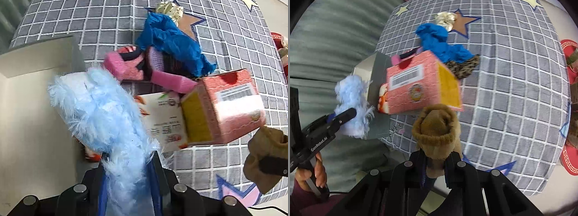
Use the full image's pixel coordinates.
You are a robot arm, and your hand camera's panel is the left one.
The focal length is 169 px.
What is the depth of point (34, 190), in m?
0.27
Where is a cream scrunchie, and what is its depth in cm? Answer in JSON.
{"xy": [169, 9], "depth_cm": 30.2}
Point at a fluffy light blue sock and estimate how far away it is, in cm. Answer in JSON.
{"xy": [103, 116], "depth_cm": 10.6}
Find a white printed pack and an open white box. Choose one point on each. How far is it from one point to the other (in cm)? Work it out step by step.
White printed pack: at (163, 119), depth ~ 24.1 cm
Open white box: at (24, 124), depth ~ 29.5 cm
Offset across the image ~ 26.5 cm
Depth offset = 29.5 - 24.1 = 5.4 cm
Total distance = sqrt(offset across the image**2 + depth offset**2) = sqrt(26.5**2 + 5.4**2) = 27.0 cm
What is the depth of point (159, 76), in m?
0.27
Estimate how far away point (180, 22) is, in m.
0.36
